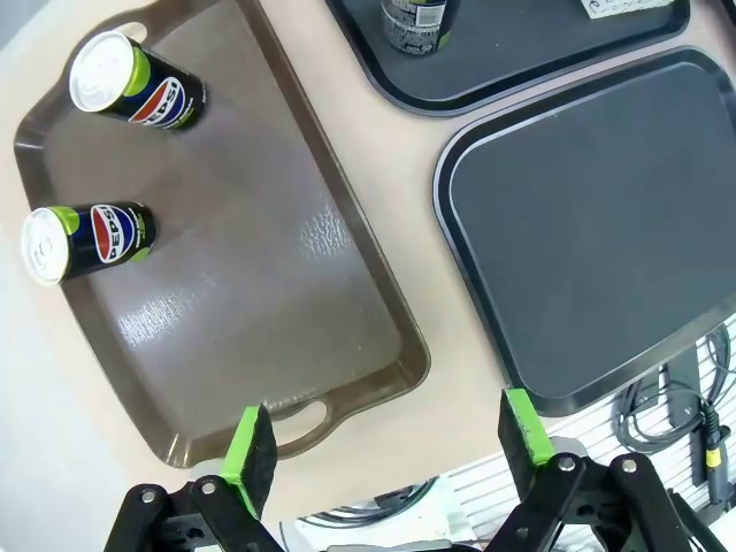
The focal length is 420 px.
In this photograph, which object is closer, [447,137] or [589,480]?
[589,480]

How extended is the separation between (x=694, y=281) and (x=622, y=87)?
0.641 feet

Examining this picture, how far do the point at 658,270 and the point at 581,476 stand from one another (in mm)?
318

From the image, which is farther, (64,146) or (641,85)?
(64,146)

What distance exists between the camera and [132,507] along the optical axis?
90 mm

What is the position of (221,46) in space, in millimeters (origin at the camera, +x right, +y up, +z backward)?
(-122, 195, -294)

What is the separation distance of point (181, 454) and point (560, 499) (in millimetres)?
384

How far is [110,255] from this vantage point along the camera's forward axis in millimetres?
262

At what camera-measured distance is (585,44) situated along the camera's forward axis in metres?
0.281

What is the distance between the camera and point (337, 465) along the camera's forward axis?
1.238ft

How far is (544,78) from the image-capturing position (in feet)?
0.955

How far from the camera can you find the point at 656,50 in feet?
0.903

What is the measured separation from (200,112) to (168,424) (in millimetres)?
295

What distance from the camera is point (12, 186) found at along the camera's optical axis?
0.328 m

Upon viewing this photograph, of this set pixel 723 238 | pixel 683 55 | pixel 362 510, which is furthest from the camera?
pixel 362 510

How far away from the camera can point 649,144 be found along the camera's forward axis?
0.970ft

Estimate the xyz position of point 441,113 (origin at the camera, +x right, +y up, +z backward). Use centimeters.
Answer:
(5.6, 12.8, -29.8)
